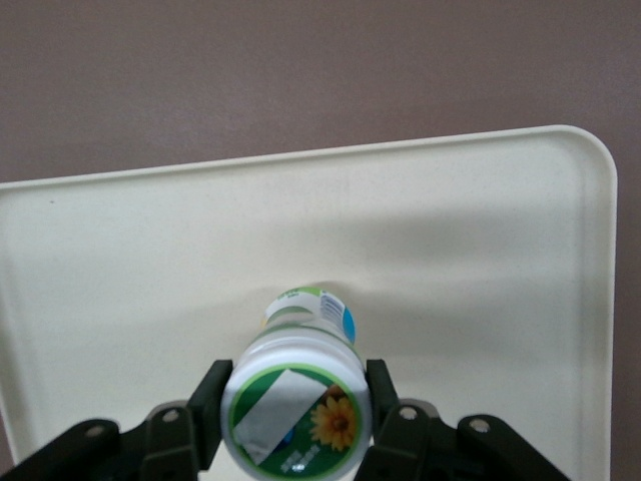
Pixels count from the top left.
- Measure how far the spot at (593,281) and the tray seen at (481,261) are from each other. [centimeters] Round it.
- 7 cm
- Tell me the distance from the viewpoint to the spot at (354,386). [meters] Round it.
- 0.13 m
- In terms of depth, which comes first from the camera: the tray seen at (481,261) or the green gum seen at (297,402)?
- the green gum
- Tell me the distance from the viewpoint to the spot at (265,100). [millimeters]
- 227 mm
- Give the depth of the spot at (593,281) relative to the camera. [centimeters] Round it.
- 23 cm
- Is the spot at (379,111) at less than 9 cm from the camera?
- nope
